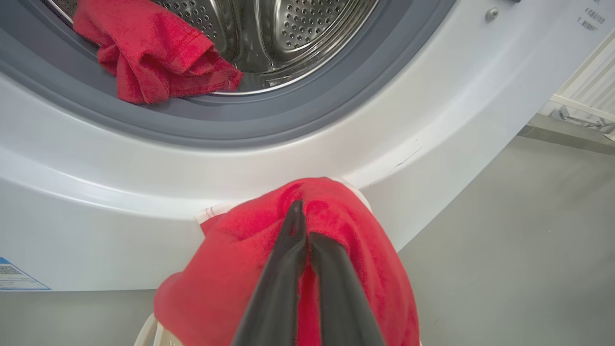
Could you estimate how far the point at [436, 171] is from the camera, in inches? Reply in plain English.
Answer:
Depth: 9.5 inches.
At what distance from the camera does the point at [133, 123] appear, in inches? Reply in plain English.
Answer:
It's 8.1 inches away.
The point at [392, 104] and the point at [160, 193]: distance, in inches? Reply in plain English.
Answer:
Roughly 9.7 inches in a straight line.
